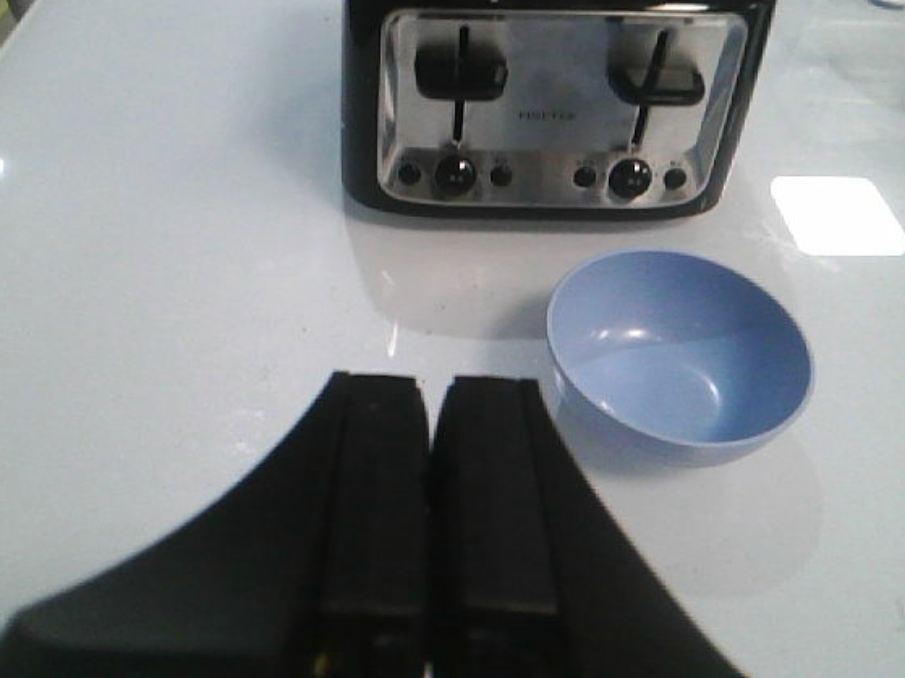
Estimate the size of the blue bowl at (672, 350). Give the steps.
Physical size ≈ 13.1 cm
Opposite edges: (554, 293), (795, 413)
Size in the image = √((795 - 554)² + (413 - 293)²) = 269 px
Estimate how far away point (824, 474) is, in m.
0.418
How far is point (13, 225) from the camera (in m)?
0.537
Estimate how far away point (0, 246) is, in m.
0.522
